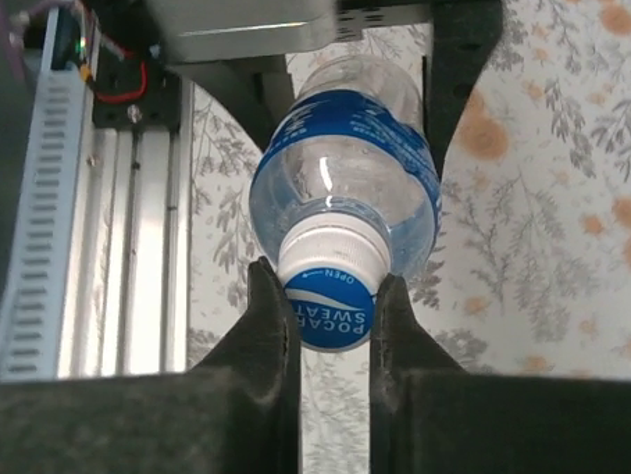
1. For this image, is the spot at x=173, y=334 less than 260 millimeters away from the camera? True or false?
false
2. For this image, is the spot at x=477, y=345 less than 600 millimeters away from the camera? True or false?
true
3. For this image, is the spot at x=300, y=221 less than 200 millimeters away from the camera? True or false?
true
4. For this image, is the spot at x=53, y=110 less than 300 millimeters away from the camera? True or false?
false
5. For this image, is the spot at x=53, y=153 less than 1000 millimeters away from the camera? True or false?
true
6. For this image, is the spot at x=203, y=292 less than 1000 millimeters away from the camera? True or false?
true
